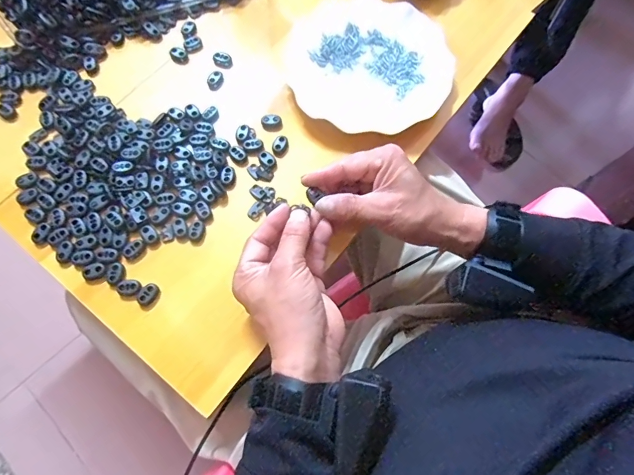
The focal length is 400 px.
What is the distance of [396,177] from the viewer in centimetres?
33.4

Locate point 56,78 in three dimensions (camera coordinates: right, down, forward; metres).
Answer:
(-0.290, -0.177, 0.441)

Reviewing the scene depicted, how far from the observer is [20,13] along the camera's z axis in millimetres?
428

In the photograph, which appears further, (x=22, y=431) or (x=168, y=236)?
(x=22, y=431)

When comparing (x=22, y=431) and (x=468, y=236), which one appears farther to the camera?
(x=22, y=431)

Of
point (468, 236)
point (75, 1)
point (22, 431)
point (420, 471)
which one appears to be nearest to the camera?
point (420, 471)

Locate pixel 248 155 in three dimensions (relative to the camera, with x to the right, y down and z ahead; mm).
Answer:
(-73, -87, 421)

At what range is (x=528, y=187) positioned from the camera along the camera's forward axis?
39.40 inches

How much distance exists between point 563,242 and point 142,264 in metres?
0.385

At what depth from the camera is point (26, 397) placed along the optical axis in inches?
31.10

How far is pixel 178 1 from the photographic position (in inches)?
18.75

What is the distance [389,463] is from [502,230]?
21.0 cm

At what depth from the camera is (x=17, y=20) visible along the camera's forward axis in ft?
1.405

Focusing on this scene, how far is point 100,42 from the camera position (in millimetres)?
462

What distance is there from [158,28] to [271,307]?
1.263ft

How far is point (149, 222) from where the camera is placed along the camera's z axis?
391mm

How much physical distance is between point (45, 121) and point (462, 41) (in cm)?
49.0

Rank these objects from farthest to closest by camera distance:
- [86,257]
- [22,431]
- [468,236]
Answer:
[22,431] > [86,257] > [468,236]

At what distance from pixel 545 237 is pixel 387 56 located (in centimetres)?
26.8

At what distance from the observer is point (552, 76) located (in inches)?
46.79

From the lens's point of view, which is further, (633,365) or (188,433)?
(188,433)

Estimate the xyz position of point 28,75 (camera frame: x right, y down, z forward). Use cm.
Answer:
(-32.4, -18.2, 44.6)

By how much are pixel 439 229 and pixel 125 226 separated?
0.969ft
